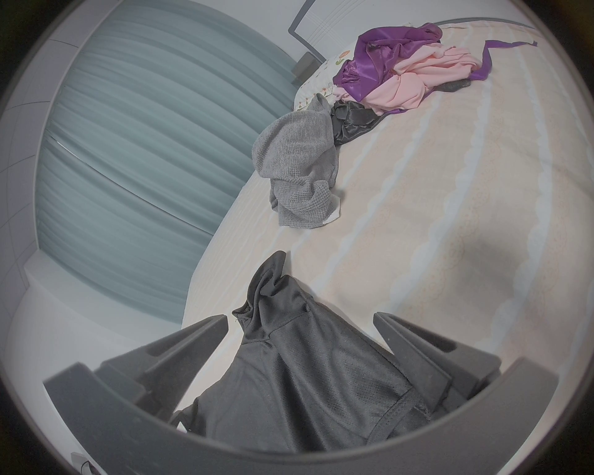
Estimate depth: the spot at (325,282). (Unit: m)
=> 0.171 m
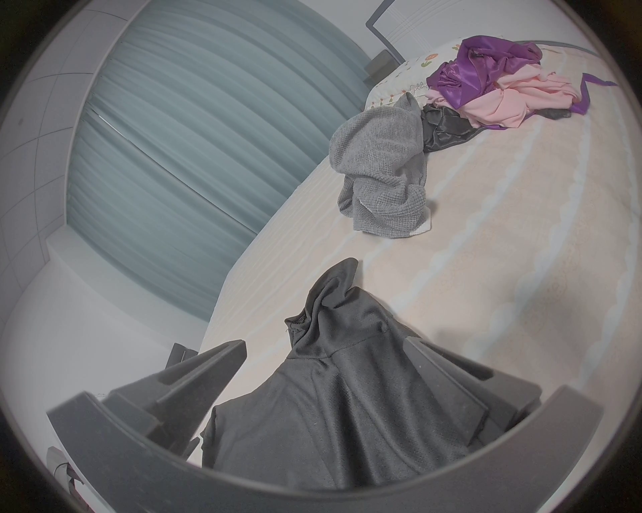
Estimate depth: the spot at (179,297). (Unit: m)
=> 1.812 m
